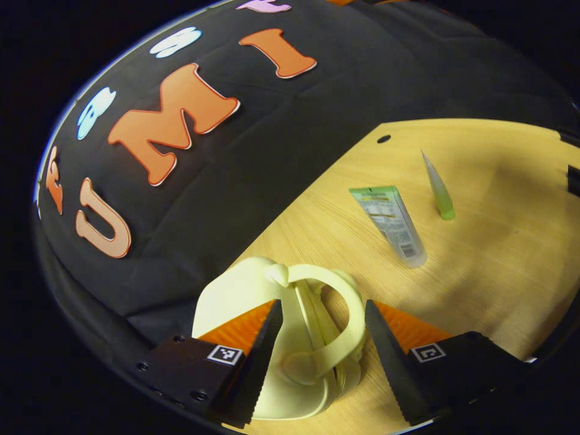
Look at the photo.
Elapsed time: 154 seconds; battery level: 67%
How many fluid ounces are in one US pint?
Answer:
There are 16 US fluid ounces in one US pint.
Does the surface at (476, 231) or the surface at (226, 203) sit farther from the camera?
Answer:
the surface at (226, 203)
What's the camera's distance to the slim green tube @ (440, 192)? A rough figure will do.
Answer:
~184 mm
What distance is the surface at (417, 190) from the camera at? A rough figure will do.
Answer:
~310 mm
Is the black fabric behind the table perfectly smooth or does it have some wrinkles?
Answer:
The black fabric has some wrinkles in it.
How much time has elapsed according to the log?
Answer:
The elapsed time is 154 seconds.
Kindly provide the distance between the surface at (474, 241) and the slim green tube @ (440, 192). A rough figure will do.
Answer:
~97 mm
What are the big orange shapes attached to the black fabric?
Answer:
Letters of the alphabet
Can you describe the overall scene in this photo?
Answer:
A gripper with two dark fingers and orange inserts reaches toward a pale yellow item with a curved band on a light wooden surface. Two small tube-like items lie nearby, and a black cloth decorated with colorful letters fills the background.
